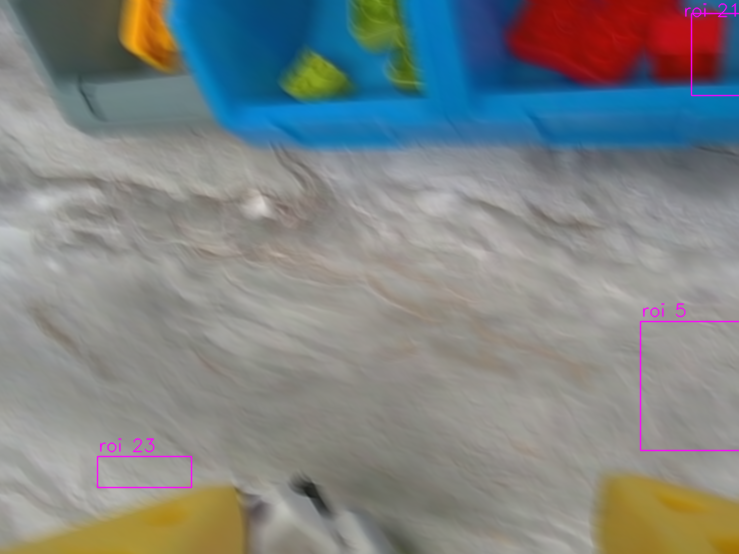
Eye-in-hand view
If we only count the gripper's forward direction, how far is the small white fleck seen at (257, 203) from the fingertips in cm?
Around 32.2 cm to go.
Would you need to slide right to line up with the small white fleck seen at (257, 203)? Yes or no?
No
